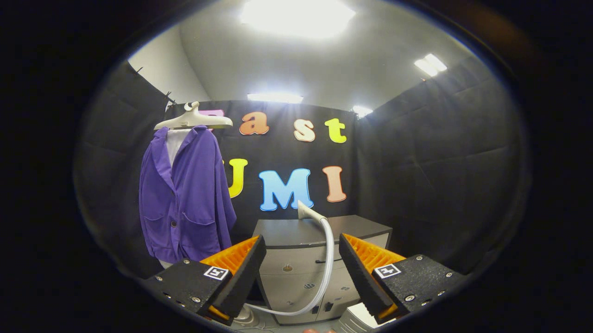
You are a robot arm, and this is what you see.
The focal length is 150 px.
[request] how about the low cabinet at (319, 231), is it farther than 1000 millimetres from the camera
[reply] no
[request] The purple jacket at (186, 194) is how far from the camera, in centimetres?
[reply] 35.8 centimetres
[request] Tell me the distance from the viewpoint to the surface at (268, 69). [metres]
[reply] 2.254 metres
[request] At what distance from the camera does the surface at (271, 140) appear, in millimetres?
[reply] 1044 millimetres
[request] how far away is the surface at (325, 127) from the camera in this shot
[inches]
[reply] 48.0 inches
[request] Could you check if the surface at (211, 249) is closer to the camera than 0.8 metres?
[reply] yes
